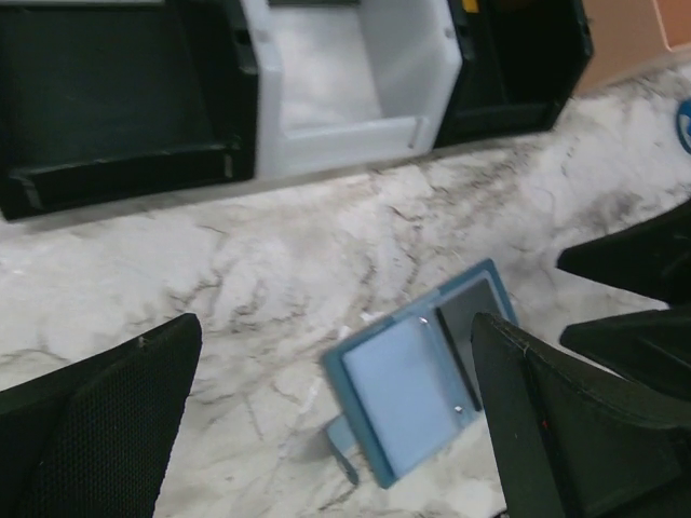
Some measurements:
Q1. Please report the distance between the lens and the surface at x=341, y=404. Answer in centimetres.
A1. ~30.6cm

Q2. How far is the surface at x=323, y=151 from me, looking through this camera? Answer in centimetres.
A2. ~27.3cm

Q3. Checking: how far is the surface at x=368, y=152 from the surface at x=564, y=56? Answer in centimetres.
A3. ~16.8cm

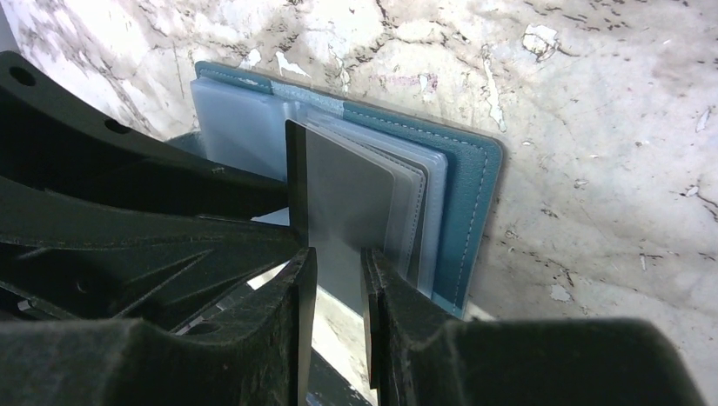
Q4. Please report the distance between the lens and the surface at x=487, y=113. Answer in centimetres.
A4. ~10.8cm

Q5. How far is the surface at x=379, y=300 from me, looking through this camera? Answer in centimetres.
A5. ~9.3cm

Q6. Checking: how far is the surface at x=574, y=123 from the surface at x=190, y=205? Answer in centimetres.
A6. ~15.3cm

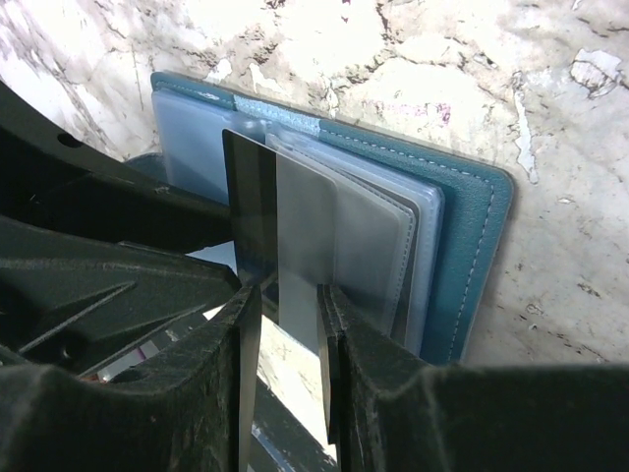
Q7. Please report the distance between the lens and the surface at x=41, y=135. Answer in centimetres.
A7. ~16.2cm

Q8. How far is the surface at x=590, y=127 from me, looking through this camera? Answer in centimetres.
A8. ~8.2cm

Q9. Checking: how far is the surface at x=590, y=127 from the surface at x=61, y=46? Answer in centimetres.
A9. ~30.1cm

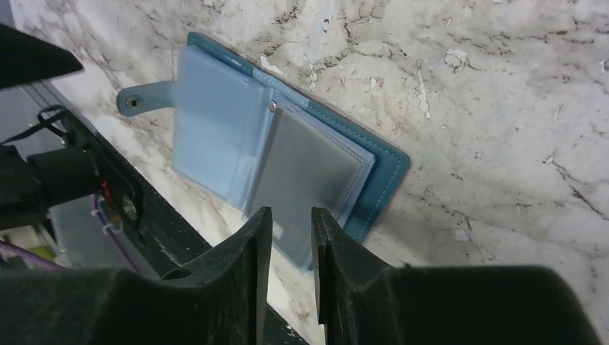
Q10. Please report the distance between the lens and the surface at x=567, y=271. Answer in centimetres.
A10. ~11.5cm

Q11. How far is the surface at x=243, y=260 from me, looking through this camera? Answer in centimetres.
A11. ~8.4cm

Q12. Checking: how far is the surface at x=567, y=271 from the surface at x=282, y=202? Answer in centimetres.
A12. ~13.4cm

